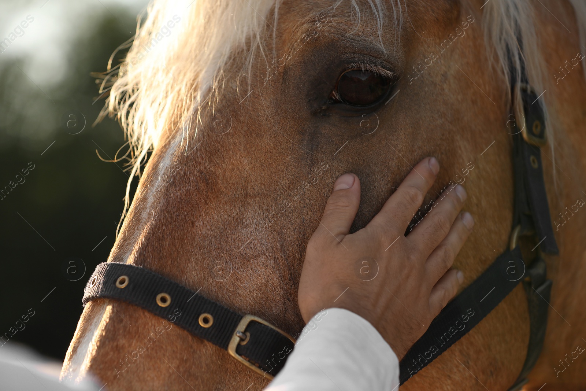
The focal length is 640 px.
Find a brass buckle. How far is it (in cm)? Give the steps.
Location: (238, 340)
Opposite edges: (249, 367), (252, 314)
Apparent size = sqrt((252 - 249)^2 + (367 - 314)^2) = 53 px
Physical size: about 4.0 cm
Distance from the camera = focal length * physical size / apparent size = 640 * 4.0 / 53 = 48.3 cm
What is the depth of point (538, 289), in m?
0.573
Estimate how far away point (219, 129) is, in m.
0.517
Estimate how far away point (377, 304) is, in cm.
47.7
